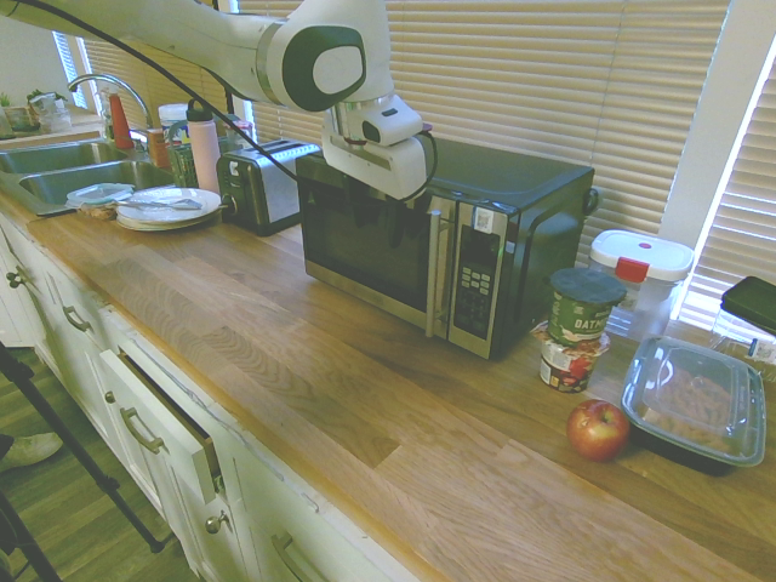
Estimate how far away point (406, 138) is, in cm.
58.7
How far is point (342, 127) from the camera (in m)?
0.61
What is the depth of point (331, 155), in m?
0.72
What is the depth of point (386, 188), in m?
0.65
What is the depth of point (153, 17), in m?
0.47
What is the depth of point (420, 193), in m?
0.62
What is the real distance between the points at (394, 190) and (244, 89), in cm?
21.6
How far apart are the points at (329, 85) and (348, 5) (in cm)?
8.9
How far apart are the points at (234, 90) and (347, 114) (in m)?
0.14
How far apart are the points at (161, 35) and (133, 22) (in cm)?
10.5
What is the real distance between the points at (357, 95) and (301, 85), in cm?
9.8
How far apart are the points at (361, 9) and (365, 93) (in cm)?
8.9
